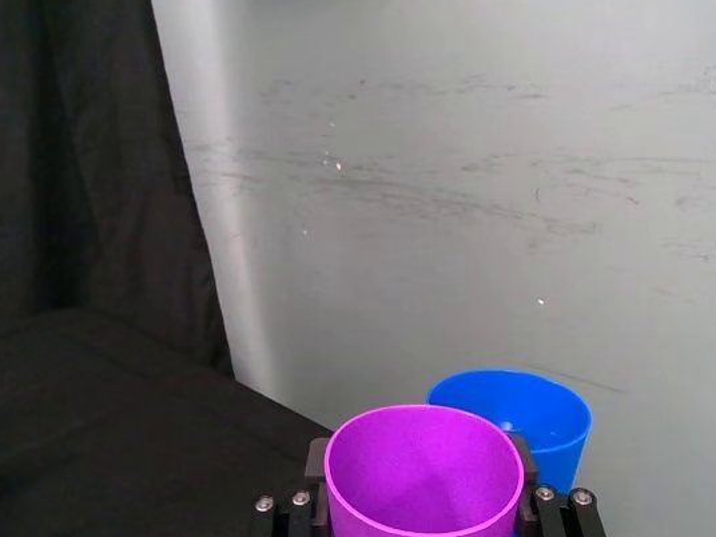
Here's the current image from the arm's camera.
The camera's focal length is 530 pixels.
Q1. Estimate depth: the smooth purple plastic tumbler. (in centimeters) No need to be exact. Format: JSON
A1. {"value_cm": 16}

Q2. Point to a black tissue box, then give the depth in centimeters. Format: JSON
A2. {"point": null, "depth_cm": null}

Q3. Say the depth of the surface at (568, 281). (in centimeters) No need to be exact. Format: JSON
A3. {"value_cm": 60}

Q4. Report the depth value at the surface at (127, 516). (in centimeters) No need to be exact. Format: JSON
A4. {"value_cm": 40}

